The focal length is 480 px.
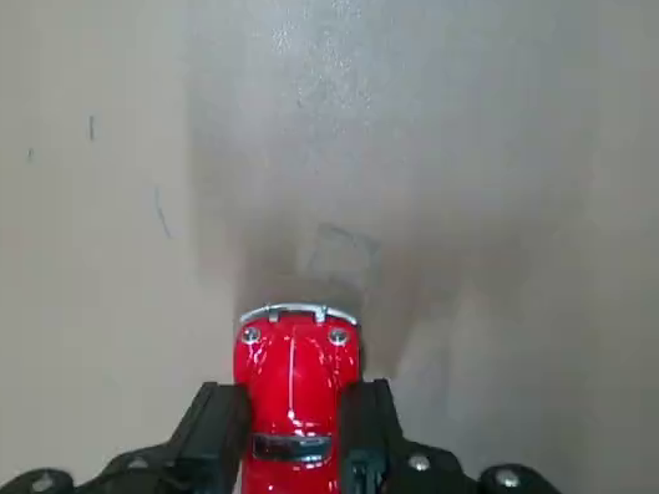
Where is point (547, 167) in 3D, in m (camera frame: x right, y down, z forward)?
(0.075, -0.028, 0.167)

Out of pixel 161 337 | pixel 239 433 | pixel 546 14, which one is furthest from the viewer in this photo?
pixel 161 337

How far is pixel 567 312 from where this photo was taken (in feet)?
0.569

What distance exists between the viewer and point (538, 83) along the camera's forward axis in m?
0.164

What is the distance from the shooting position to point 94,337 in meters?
0.193

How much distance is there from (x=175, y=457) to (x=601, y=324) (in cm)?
15.0

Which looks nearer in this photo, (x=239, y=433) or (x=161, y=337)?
(x=239, y=433)

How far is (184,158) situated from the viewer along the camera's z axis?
0.179m

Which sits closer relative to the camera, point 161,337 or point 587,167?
point 587,167

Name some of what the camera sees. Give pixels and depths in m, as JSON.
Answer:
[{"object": "red car", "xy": [294, 428], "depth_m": 0.140}]

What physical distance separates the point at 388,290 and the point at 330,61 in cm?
8.4

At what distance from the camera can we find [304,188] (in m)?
0.176

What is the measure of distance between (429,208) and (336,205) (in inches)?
1.30

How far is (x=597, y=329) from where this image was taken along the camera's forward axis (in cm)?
17.3

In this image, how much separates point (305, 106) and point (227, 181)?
0.040 meters

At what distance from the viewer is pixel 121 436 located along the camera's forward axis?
0.198 meters

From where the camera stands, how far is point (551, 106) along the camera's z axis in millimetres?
165

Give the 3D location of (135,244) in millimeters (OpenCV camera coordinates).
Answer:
(-75, -1, 185)
